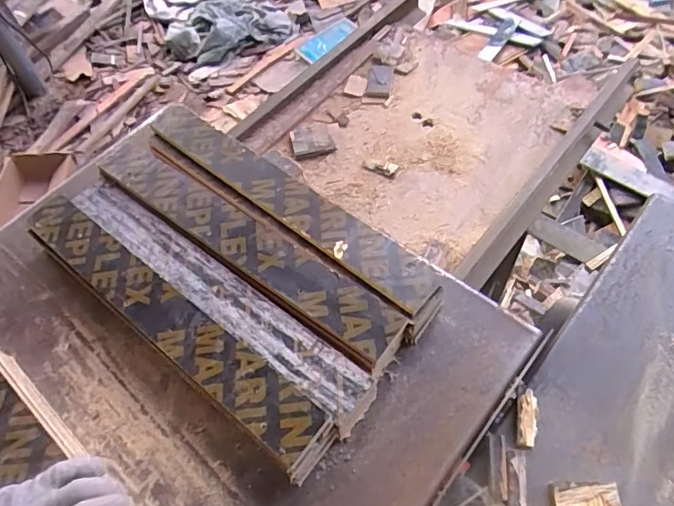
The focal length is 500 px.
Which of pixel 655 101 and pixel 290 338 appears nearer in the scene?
pixel 290 338

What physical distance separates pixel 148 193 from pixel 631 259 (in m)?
0.648

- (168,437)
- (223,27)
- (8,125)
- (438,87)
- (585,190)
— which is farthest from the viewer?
(223,27)

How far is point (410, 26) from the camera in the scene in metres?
1.078

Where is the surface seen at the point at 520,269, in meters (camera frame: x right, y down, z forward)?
(0.455, 0.040, 1.244)

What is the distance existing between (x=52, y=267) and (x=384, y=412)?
50.1cm

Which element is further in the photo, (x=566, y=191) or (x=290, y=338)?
(x=566, y=191)

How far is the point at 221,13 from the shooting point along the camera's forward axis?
6.926 feet

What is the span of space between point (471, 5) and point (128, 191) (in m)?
1.935

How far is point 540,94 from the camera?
0.919m

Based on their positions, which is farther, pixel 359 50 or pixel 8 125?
pixel 8 125

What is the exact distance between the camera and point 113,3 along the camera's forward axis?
2049 millimetres

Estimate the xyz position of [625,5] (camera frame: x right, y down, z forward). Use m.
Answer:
(1.156, -0.992, 2.006)

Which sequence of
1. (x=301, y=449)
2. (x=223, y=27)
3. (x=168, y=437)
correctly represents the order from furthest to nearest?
(x=223, y=27) → (x=168, y=437) → (x=301, y=449)

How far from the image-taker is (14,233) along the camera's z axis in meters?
0.736

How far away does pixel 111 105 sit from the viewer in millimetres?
1856

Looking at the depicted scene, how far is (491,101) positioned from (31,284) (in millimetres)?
824

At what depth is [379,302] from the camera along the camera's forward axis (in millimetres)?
583

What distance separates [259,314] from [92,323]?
0.777 ft

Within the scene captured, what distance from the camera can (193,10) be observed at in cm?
208.0

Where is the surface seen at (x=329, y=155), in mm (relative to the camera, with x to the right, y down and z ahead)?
(-14, -173, 892)

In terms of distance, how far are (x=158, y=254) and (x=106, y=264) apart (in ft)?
0.214

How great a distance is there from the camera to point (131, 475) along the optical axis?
0.555 metres
